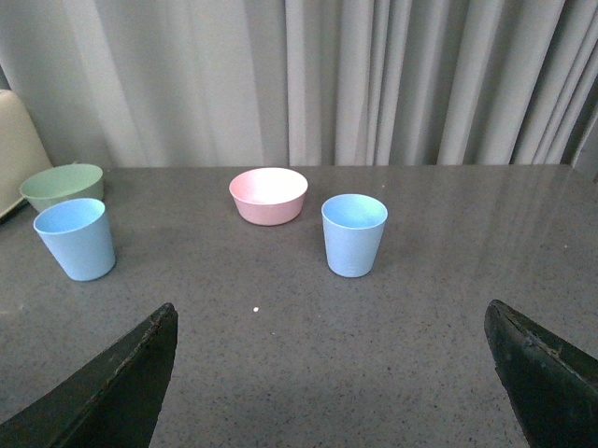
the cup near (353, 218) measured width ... 66 millimeters
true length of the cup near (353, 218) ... 103 millimeters
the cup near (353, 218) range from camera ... 477 millimeters
